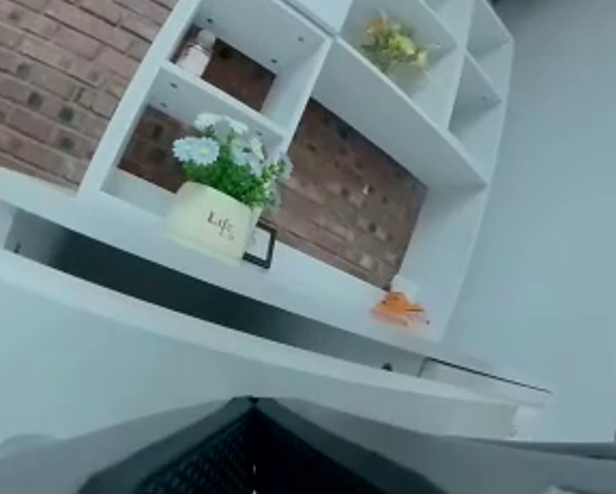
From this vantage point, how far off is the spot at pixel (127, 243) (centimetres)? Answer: 15.4 centimetres
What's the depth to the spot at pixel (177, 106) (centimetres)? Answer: 60.1 centimetres
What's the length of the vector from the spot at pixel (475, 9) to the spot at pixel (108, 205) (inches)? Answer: 53.0 inches
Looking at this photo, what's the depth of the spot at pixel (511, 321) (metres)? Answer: 1.148 metres
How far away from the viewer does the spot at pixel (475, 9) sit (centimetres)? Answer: 99.0 centimetres
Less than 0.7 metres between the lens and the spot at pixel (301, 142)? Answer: Nope
